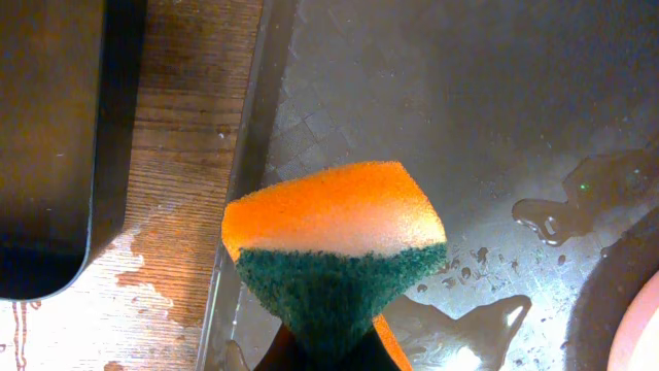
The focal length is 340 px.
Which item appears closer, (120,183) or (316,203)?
(316,203)

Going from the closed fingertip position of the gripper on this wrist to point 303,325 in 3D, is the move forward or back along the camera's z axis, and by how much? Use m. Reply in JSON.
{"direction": "back", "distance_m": 0.029}

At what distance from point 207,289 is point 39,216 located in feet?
0.284

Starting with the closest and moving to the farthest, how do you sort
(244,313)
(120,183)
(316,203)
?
1. (316,203)
2. (120,183)
3. (244,313)

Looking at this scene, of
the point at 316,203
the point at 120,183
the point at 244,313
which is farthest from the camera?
the point at 244,313

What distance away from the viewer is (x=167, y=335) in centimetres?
17.7

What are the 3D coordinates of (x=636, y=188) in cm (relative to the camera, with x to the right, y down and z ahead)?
(17.4, 0.1, 18.8)

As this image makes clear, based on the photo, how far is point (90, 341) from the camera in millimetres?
174

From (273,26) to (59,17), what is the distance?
0.095 m

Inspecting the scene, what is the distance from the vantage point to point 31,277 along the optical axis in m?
0.141

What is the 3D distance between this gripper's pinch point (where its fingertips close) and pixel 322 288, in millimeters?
32

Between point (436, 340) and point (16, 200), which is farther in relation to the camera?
point (436, 340)

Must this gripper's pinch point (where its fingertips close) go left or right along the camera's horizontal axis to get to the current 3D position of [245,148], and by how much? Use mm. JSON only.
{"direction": "left", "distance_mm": 41}

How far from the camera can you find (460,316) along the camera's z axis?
190mm

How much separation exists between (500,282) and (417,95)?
116 millimetres

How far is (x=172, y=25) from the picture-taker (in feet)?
0.511

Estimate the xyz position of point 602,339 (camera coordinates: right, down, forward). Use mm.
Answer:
(165, 93, 201)

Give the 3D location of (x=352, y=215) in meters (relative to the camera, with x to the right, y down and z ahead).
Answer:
(0.005, 0.006, 0.070)

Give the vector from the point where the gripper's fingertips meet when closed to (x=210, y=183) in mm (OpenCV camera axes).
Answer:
(-59, -35, 73)

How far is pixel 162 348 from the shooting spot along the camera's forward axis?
178 mm

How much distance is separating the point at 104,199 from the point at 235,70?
8.1cm

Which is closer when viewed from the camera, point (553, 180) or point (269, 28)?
point (269, 28)

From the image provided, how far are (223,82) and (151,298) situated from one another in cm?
11.7

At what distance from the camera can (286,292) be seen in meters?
0.067

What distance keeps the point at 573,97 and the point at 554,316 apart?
0.126 m

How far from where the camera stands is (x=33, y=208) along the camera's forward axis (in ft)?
0.521

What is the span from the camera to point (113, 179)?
0.144m
